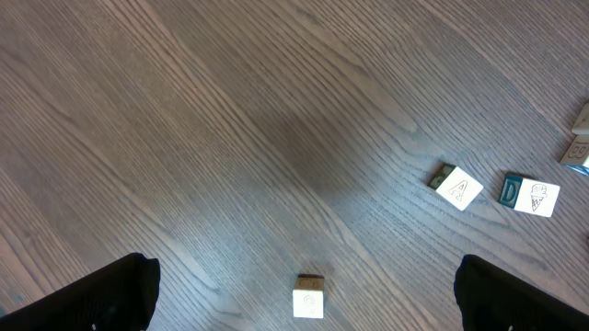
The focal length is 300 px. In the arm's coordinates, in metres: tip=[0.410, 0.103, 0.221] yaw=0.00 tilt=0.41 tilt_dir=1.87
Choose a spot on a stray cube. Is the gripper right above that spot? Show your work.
Stray cube: at (455, 185)
Spot straight below the gripper: (321, 184)
Error right in the picture ≈ 0.122 m
Error up in the picture ≈ 0.006 m
Picture right, in the arm's axes = (cos(yaw), sin(yaw)) = (cos(0.00), sin(0.00)) = (1.000, 0.000)
Picture up, in the arm's axes = (-sin(yaw), cos(yaw)) = (0.000, 1.000)
Move = error right × picture right + error up × picture up = 0.122 × (1.000, 0.000) + 0.006 × (0.000, 1.000) = (0.122, 0.006) m
Target = tip + move = (0.410, 0.103) + (0.122, 0.006) = (0.532, 0.109) m
Distance to move = √(0.122² + 0.006²) = 0.122 m
Lined up (within 0.02 m)? 0.122 ≥ 0.02, so no
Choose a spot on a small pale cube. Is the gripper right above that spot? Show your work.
Small pale cube: at (307, 292)
Spot straight below the gripper: (321, 184)
Error right in the picture ≈ -0.011 m
Error up in the picture ≈ -0.108 m
Picture right, in the arm's axes = (cos(yaw), sin(yaw)) = (cos(0.00), sin(0.00)) = (1.000, 0.000)
Picture up, in the arm's axes = (-sin(yaw), cos(yaw)) = (0.000, 1.000)
Move = error right × picture right + error up × picture up = -0.011 × (1.000, 0.000) + (-0.108) × (0.000, 1.000) = (-0.011, -0.108) m
Target = tip + move = (0.410, 0.103) + (-0.011, -0.108) = (0.399, -0.005) m
Distance to move = √((-0.011)² + (-0.108)²) = 0.109 m
Lined up (within 0.02 m)? 0.109 ≥ 0.02, so no
